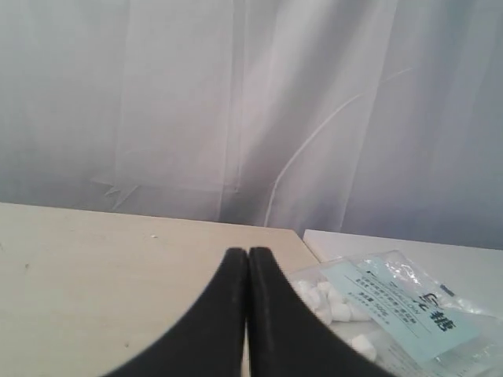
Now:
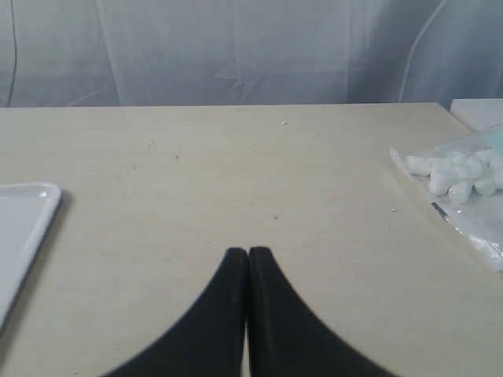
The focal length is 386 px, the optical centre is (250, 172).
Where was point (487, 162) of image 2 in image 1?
[326, 293]
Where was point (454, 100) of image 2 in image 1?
[306, 231]
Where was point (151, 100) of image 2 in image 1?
[11, 195]
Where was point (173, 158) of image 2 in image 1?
[21, 266]
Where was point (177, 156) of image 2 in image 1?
[26, 265]
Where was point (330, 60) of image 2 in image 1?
[207, 181]
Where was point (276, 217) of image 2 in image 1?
[126, 344]
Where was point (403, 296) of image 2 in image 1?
out of view
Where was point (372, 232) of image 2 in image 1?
hidden
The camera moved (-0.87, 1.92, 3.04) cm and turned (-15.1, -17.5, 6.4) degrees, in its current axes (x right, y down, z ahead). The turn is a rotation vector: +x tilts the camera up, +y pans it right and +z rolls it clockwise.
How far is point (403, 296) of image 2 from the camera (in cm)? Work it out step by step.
Same point in image 1: out of view, so can't triangulate
Estimated depth ≈ 32.8 cm
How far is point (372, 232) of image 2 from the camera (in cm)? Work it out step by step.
Same point in image 1: hidden, so can't triangulate
Estimated depth ≈ 39.6 cm
